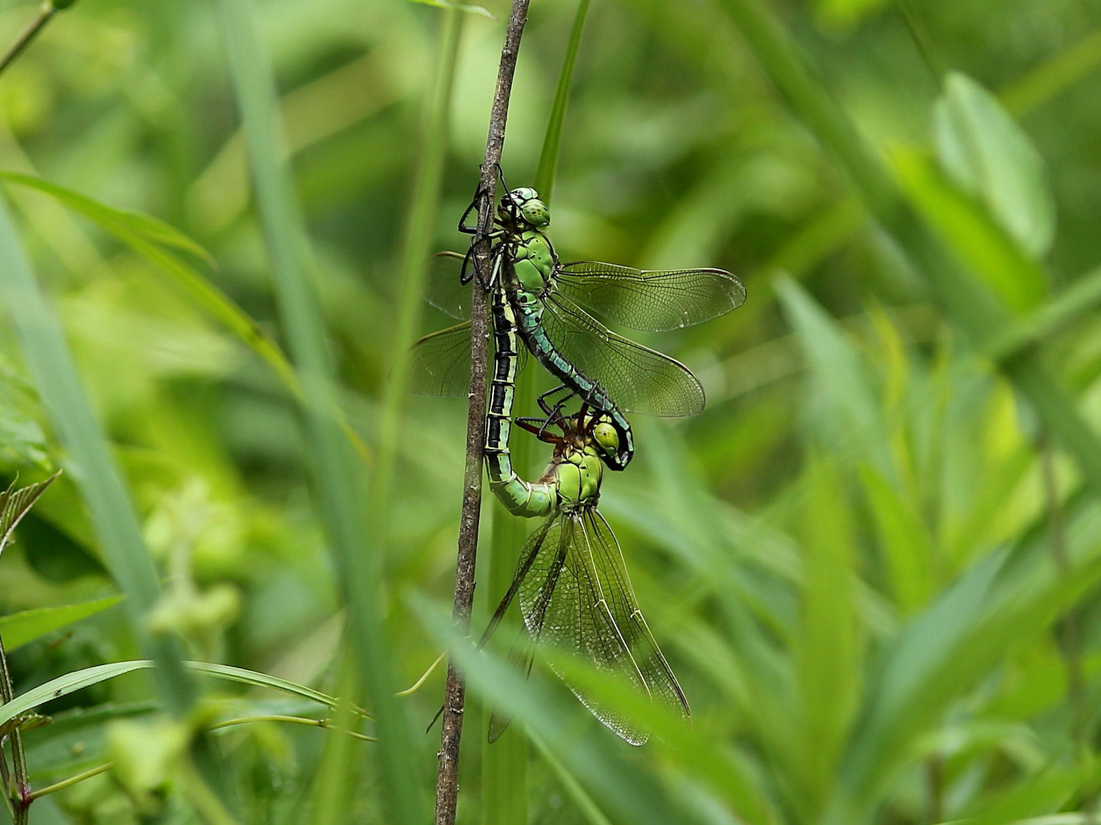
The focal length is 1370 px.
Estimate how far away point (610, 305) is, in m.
0.301
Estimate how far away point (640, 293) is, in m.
0.303
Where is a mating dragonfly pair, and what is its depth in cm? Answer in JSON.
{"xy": [587, 438], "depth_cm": 25.7}
